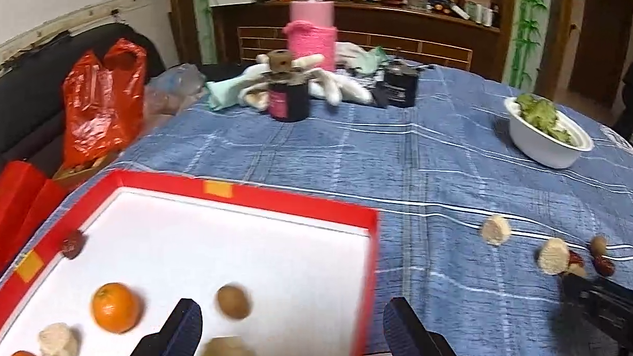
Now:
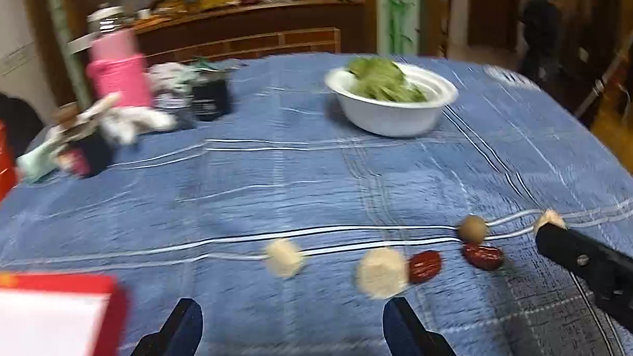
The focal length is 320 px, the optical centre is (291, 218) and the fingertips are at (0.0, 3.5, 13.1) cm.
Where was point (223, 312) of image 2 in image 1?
[456, 258]
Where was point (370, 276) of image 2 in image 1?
[551, 255]
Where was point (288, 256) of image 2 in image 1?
[502, 229]
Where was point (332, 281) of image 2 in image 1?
[521, 255]
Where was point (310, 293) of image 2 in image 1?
[509, 259]
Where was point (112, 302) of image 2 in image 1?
[373, 232]
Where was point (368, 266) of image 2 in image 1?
[550, 247]
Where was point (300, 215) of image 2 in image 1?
[498, 203]
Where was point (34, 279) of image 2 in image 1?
[266, 194]
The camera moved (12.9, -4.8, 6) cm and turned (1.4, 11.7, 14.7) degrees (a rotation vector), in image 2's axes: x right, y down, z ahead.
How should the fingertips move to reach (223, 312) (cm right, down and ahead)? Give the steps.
Same point in image 1: (456, 258)
Lens distortion: too large to triangulate
Depth by eye ≈ 18.9 cm
Right of the camera ≈ -4.2 cm
Down from the camera ≈ 5.9 cm
Offset = (right, down, depth) - fingertips = (-4.2, 5.9, 18.9) - (0.0, 3.5, 13.1) = (-4.2, 2.4, 5.8) cm
Is that point where the fingertips would close? no
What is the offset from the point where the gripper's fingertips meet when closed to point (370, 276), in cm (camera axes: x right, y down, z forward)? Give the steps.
Same point in image 1: (551, 255)
Lens distortion: too large to triangulate
Depth by eye ≈ 18.4 cm
Right of the camera ≈ 4.7 cm
Down from the camera ≈ 3.5 cm
Offset = (right, down, depth) - fingertips = (4.7, 3.5, 18.4) - (0.0, 3.5, 13.1) = (4.7, 0.0, 5.3) cm
Is that point where the fingertips would close? no
